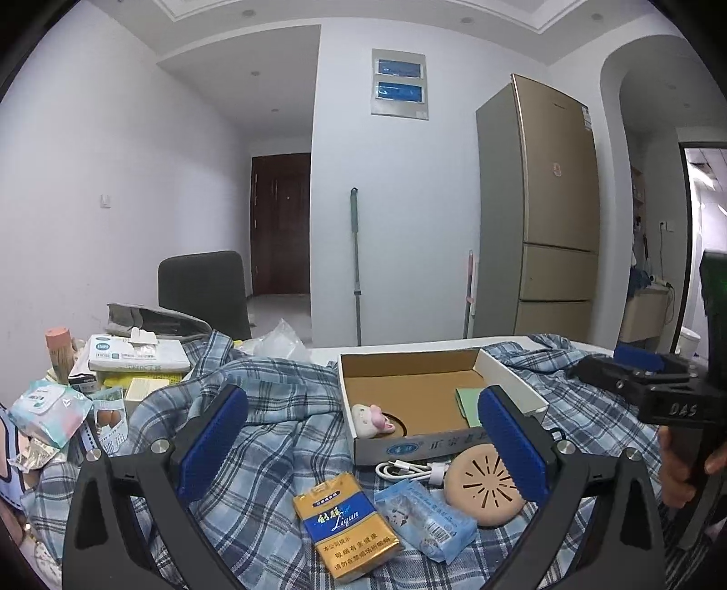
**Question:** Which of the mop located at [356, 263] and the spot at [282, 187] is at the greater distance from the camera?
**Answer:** The spot at [282, 187].

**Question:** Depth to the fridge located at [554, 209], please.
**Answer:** Approximately 0.962 meters.

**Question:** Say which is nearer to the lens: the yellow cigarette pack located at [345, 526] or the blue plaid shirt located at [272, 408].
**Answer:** The yellow cigarette pack.

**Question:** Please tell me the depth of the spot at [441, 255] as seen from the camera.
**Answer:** Approximately 1.499 meters.

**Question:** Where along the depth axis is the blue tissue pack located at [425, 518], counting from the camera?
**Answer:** Approximately 0.159 meters.

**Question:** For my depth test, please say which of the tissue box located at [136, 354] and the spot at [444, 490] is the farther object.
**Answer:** The tissue box located at [136, 354].

